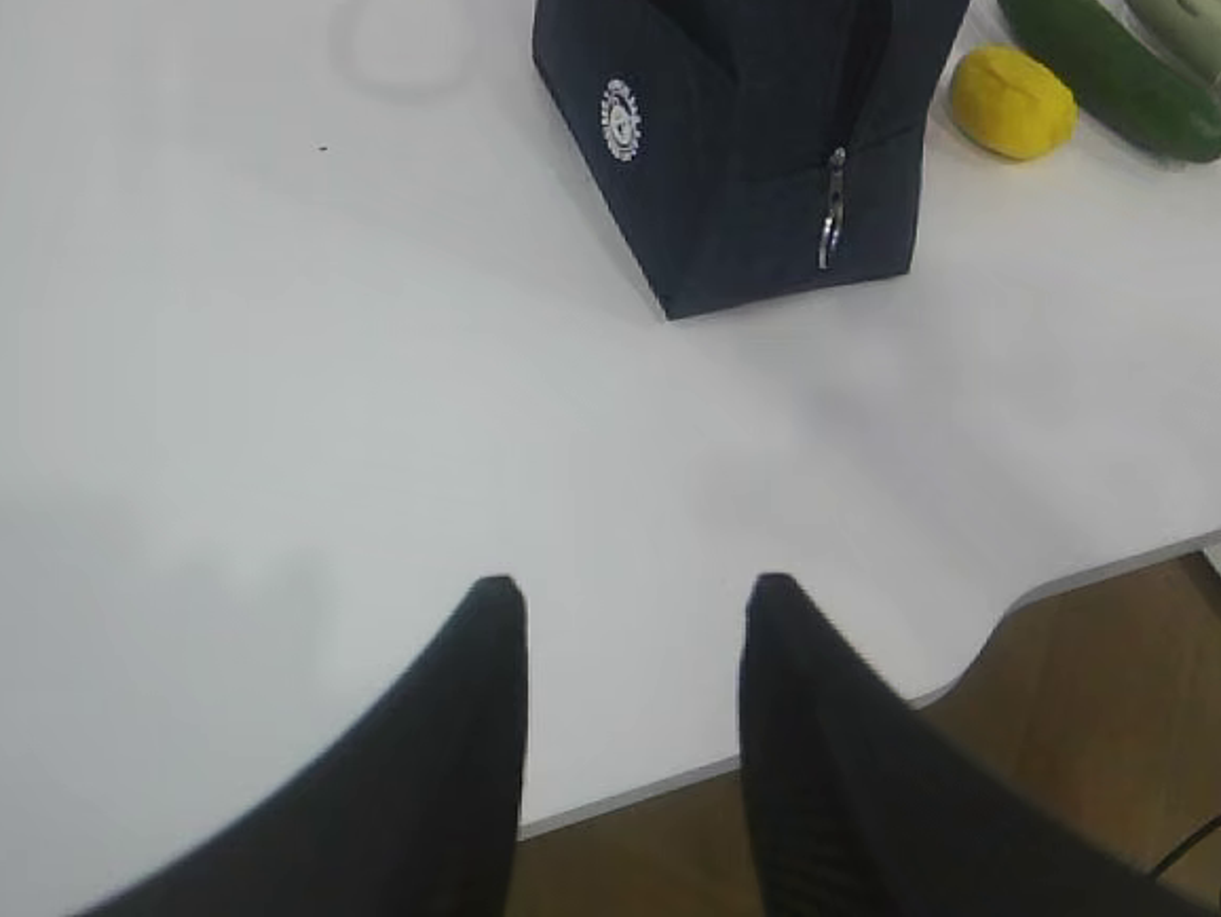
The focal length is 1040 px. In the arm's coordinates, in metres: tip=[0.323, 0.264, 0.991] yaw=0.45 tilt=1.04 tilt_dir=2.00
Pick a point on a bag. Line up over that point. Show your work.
Bag: pixel (753, 81)
Going straight down, the gripper lands: below the picture
Offset right in the picture ≈ 0.049 m
Offset up in the picture ≈ 0.267 m
Picture right, in the arm's axes = (cos(yaw), sin(yaw)) = (cos(0.45), sin(0.45)) = (0.900, 0.435)
Picture up, in the arm's axes = (-sin(yaw), cos(yaw)) = (-0.435, 0.900)
Move = offset right × picture right + offset up × picture up = 0.049 × (0.900, 0.435) + 0.267 × (-0.435, 0.900) = (-0.072, 0.262) m
New position = tip + move = (0.323, 0.264) + (-0.072, 0.262) = (0.251, 0.526) m
Distance to move = √((-0.072)² + 0.262²) = 0.272 m
Lined up before the move (within 0.02 m)? 0.272 ≥ 0.02, so no
